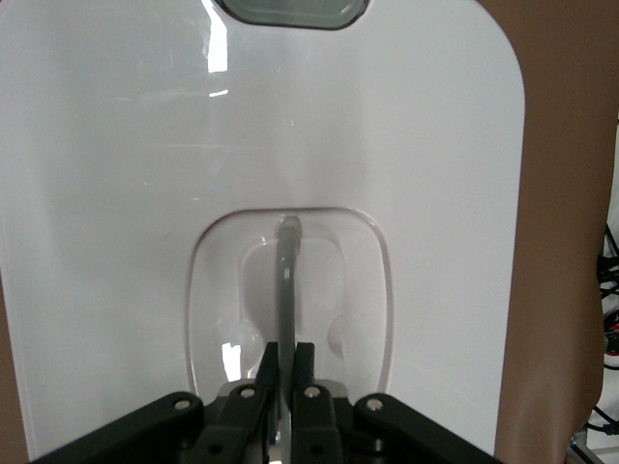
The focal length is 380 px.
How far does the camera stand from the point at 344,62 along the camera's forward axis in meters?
0.194

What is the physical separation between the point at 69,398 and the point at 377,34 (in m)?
0.328

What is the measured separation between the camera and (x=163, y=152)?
18.6cm

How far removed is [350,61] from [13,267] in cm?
25.6

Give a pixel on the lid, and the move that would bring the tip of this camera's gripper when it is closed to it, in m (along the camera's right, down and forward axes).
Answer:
[146,193], offset (-0.075, -0.084, 0.028)

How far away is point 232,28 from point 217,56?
0.58 inches

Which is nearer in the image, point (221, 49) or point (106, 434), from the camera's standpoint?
point (106, 434)

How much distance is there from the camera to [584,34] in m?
0.416

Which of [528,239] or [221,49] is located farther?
[528,239]

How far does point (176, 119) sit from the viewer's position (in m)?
0.186

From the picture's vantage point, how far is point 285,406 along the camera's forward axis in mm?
146

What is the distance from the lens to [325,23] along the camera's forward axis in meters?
0.182

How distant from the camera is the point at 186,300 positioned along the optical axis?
7.13 inches

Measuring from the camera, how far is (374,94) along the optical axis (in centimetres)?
21.7

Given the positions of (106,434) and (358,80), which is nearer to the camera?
(106,434)

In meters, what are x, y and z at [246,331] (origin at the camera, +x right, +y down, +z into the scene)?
(-0.031, 0.044, 0.173)

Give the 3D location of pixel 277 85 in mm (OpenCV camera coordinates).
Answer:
(-18, -77, 192)

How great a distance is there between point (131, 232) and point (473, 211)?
275mm

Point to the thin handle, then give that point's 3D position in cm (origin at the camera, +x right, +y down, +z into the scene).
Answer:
(287,280), at (-1.1, 1.9, 16.1)
